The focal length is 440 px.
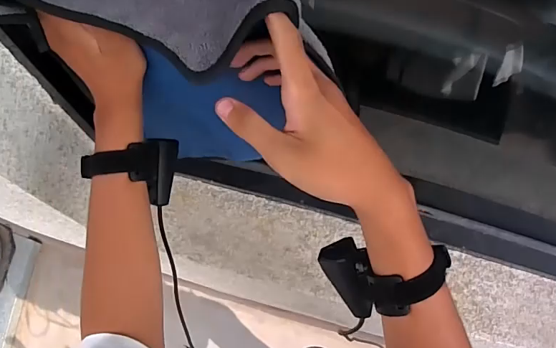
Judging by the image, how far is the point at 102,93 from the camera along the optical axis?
393 millimetres

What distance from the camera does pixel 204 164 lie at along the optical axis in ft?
1.891

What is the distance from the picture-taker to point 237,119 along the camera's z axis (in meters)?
0.307

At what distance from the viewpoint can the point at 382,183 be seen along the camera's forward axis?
0.986ft

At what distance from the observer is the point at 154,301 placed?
38.2 centimetres

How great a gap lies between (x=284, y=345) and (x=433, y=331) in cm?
114.5

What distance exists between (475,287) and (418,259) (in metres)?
0.294

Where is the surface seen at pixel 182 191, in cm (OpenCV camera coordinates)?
(-13.5, 2.3, 61.6)

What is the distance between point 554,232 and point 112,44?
59.2cm

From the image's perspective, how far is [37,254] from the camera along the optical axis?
1562 millimetres

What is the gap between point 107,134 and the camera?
0.399 m

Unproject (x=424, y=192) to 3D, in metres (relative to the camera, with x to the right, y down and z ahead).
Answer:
(0.198, 0.022, 0.576)

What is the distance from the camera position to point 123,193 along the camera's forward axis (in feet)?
1.268

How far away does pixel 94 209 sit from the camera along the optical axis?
1.261 feet

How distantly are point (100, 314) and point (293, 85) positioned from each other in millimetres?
255

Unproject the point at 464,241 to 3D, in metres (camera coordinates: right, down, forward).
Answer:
(0.247, 0.083, 0.543)
